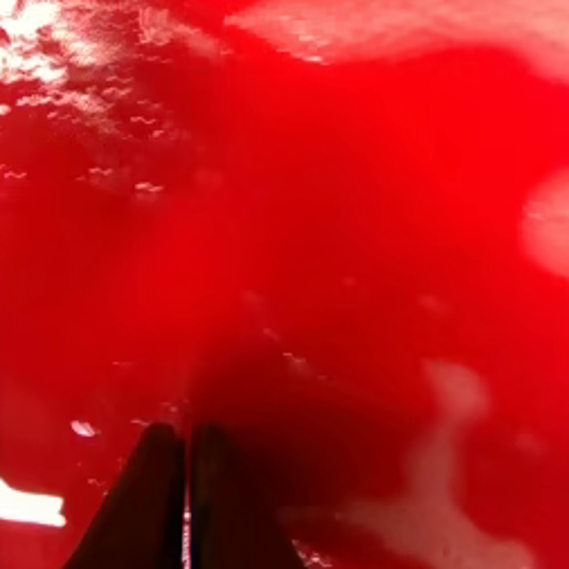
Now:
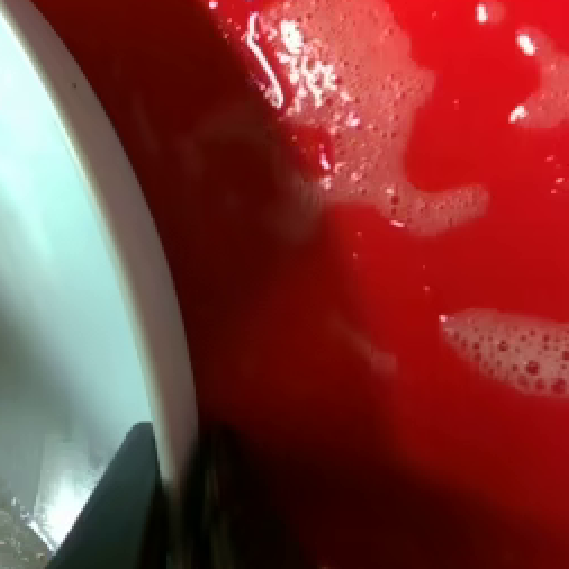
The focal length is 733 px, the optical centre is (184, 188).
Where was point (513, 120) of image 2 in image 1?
out of view
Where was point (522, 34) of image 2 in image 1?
out of view
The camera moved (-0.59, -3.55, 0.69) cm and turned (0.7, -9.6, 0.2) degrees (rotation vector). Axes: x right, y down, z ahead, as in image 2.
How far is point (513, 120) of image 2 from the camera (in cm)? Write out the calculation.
In image 1: out of view, so can't triangulate
Depth by eye ~ 7.3 cm
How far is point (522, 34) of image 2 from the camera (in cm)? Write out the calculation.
In image 1: out of view, so can't triangulate
Depth by eye ~ 7.2 cm
